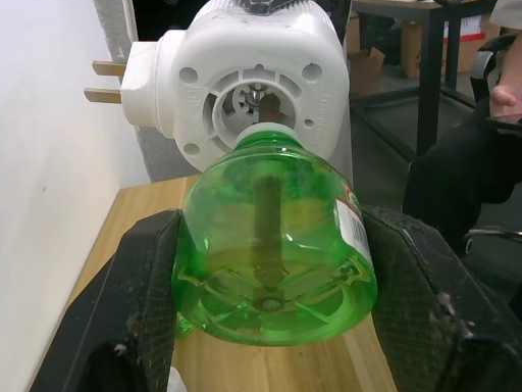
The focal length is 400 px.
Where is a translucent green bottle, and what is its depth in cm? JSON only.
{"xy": [273, 270], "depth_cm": 7.7}
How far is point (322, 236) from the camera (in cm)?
7.7
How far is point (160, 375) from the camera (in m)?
0.07
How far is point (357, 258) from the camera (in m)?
0.07
